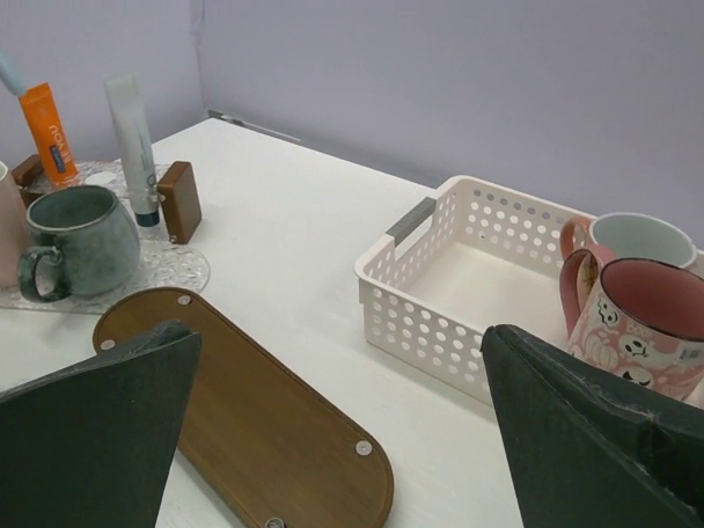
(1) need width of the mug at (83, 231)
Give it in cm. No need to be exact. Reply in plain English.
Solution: The span of the mug at (83, 231) from edge to edge is 10 centimetres.
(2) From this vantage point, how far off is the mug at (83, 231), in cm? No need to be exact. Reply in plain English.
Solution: Along the camera's viewing axis, the mug at (83, 231) is 44 centimetres out.
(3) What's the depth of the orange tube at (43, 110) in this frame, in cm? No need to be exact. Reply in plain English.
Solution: The distance between the lens and the orange tube at (43, 110) is 52 centimetres.
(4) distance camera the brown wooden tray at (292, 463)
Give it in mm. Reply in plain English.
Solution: The camera sees the brown wooden tray at (292, 463) at a depth of 339 millimetres.
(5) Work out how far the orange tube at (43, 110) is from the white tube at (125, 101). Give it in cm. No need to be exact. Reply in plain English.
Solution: distance from the orange tube at (43, 110) to the white tube at (125, 101) is roughly 10 centimetres
